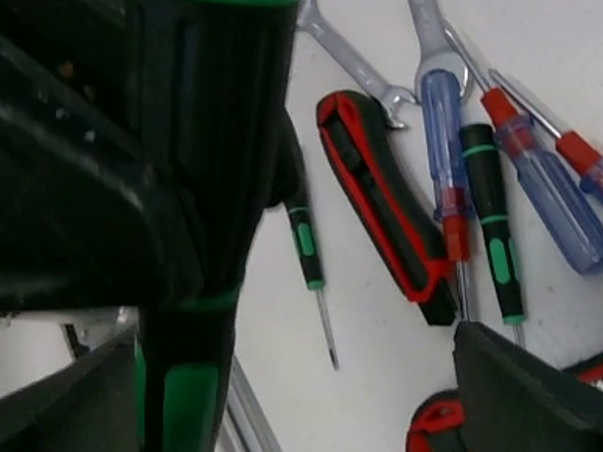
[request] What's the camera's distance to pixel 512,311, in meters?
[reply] About 0.277 meters from the camera.
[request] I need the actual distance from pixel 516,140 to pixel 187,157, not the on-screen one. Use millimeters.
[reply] Approximately 251 millimeters.
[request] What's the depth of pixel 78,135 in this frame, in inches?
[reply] Close to 2.6 inches.
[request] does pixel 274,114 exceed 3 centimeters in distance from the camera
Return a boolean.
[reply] true
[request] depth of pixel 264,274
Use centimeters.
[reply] I'd estimate 39.7 centimeters.
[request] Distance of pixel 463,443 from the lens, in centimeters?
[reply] Estimated at 27.2 centimeters.
